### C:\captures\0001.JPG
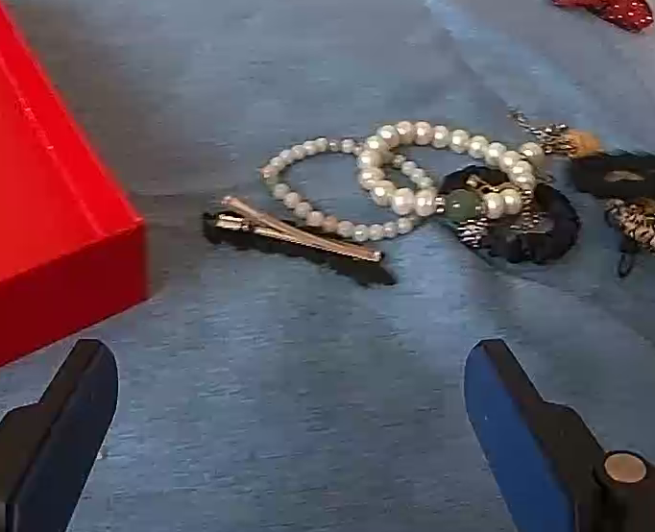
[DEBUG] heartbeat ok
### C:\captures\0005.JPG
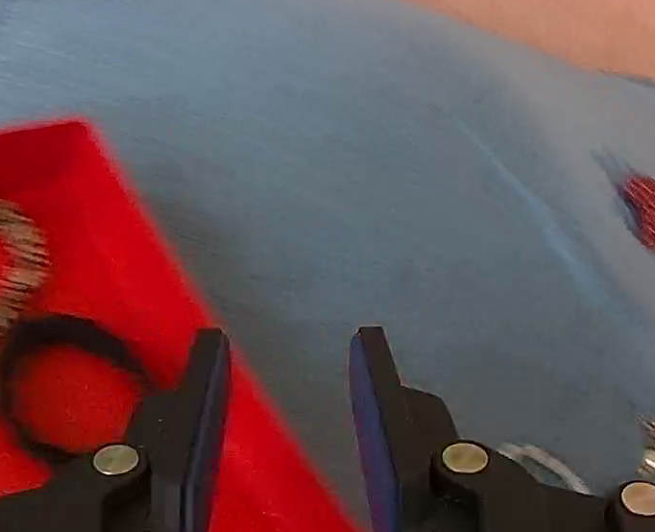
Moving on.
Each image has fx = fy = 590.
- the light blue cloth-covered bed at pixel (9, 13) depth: 26.7 cm
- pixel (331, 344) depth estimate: 23.7 cm
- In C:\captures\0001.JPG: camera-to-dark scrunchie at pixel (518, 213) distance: 21.5 cm
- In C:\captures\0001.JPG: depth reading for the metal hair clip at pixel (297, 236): 19.7 cm
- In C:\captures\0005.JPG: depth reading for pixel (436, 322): 26.9 cm
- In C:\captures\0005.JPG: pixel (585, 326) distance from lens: 31.4 cm
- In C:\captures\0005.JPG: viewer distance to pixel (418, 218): 30.9 cm
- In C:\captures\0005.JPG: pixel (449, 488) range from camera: 7.5 cm
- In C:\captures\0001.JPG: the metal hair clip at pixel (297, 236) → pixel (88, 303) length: 7.2 cm
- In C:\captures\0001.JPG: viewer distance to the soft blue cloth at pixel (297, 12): 30.6 cm
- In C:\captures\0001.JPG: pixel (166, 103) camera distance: 24.0 cm
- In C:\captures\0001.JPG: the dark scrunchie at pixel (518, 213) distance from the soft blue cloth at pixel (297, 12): 17.5 cm
